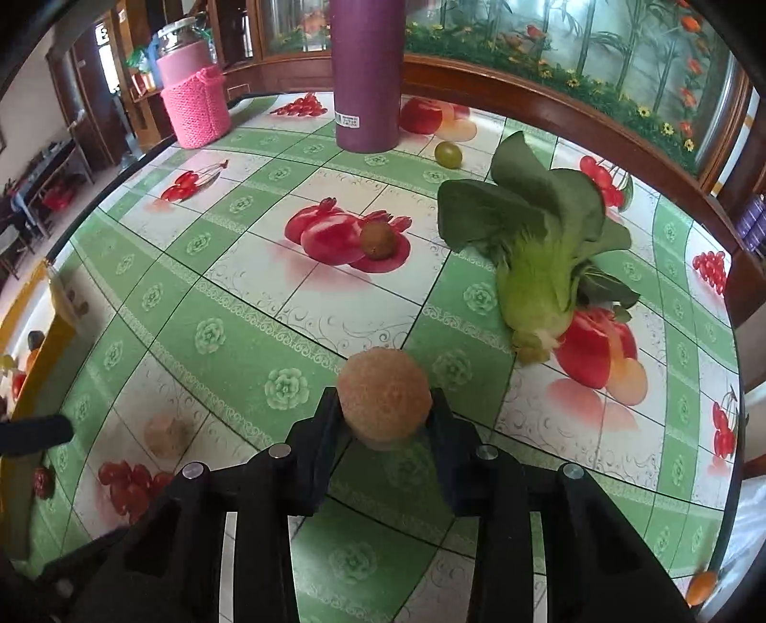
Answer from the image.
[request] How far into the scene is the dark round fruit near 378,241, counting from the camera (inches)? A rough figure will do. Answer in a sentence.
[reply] The distance from the camera to the dark round fruit near 378,241 is 6 inches.
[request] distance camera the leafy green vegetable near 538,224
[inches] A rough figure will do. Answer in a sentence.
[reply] The distance between the lens and the leafy green vegetable near 538,224 is 5 inches.
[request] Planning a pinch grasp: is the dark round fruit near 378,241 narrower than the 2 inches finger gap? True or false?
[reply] true
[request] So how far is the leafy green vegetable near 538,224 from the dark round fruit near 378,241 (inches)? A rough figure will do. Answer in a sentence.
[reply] Measured in 3D, the distance from the leafy green vegetable near 538,224 to the dark round fruit near 378,241 is 3 inches.
